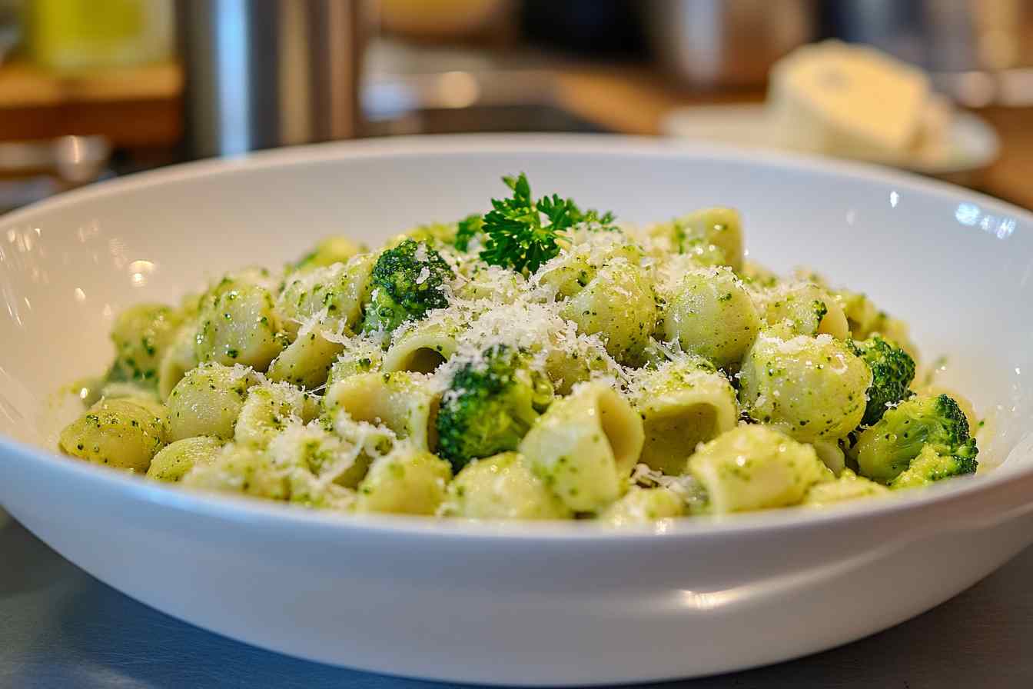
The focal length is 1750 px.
Between the broccoli floret at (489, 406) and the parsley sprig at (526, 226), how much farther out is the latter? [m] 0.063 m, approximately.
Between the white plate under cheese at (848, 113) and the point at (700, 59), how much farther out is the latter? [m] 0.221 m, approximately.
Between the point at (673, 570) and the point at (197, 130), how much farther out is the latter? [m] 0.347 m, approximately.
